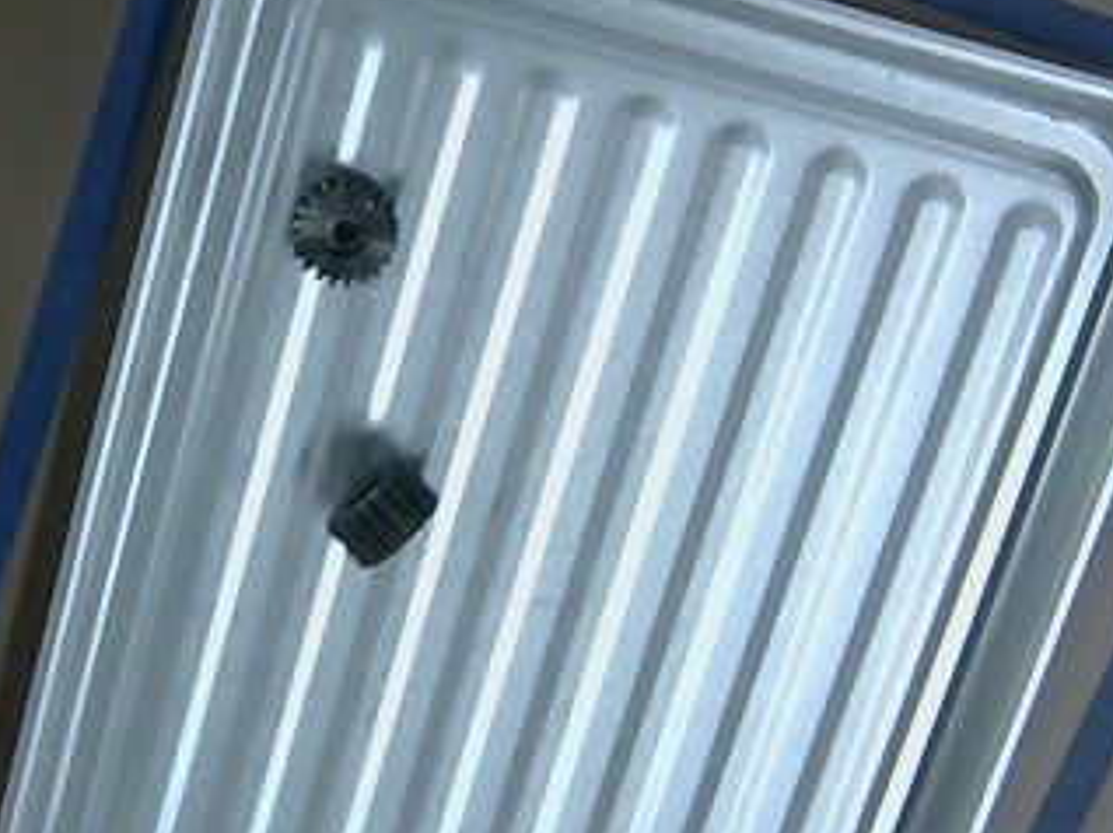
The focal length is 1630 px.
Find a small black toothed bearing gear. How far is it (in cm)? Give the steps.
Location: (390, 509)
Opposite edges: (347, 546), (423, 479)
Span in the image = sqrt((423 - 347)^2 + (546 - 479)^2) = 101 px
Real span ≈ 2.0 cm
Distance = focal length * real span / span in the image = 1630 * 2.0 / 101 = 32.3 cm
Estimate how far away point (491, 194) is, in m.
0.325
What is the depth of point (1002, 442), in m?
0.333
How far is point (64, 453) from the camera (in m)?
0.343
